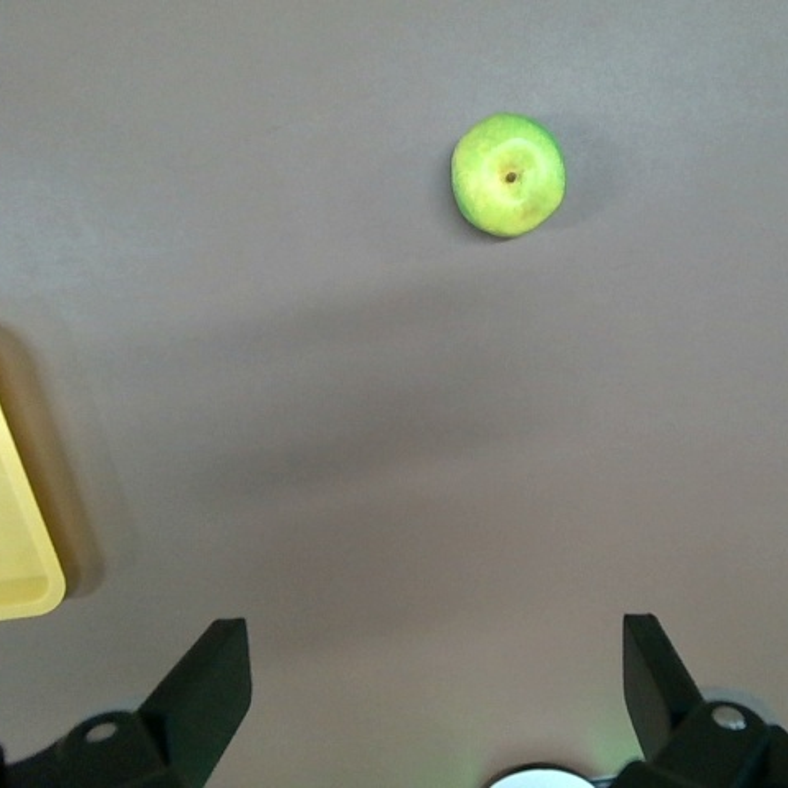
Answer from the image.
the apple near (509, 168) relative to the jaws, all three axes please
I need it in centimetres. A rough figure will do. Shift 3 cm right, 18 cm up and 28 cm forward.
